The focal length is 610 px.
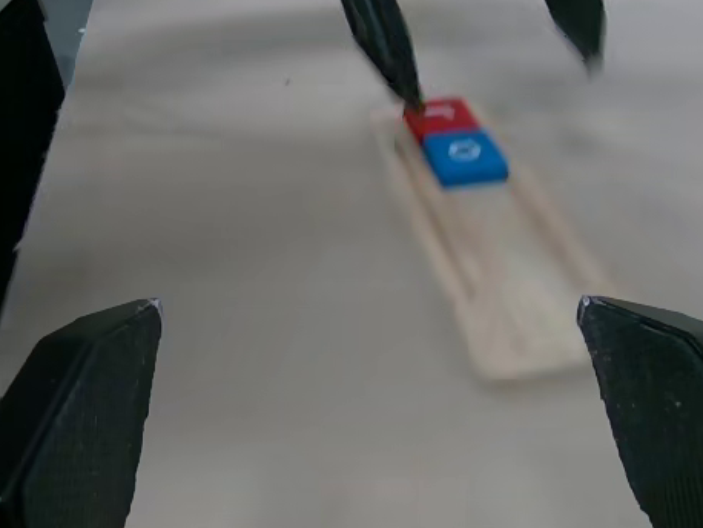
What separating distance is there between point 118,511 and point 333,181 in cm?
19.9

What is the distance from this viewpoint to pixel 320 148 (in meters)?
0.28

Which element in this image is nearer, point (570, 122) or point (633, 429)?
point (633, 429)

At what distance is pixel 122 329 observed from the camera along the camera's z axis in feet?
0.26

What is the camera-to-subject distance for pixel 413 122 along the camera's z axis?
0.29 m

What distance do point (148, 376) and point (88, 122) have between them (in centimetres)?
25.7

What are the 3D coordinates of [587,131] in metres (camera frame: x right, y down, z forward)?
(0.109, -0.061, 0.286)

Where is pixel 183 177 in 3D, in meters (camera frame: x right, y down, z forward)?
(-0.076, -0.039, 0.270)

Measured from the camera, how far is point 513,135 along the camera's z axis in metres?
0.28

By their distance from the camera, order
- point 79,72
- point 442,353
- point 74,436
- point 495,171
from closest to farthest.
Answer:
point 74,436, point 442,353, point 495,171, point 79,72

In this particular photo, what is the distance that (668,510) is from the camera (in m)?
0.08

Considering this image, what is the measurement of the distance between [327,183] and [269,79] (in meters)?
0.10

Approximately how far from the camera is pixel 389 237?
0.24m

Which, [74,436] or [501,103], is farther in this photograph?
[501,103]

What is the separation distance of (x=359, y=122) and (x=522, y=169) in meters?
0.08

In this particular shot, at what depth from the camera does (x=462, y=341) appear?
0.20 m

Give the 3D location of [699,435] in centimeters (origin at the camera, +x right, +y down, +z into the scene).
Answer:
(4.1, 2.0, 7.4)

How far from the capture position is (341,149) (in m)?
0.28

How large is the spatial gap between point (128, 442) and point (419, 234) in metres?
0.17

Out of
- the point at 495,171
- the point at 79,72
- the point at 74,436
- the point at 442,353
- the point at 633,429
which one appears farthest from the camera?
the point at 79,72

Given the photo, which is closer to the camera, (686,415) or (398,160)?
(686,415)

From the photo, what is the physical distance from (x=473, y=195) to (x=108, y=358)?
0.20m

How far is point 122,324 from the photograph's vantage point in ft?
0.27
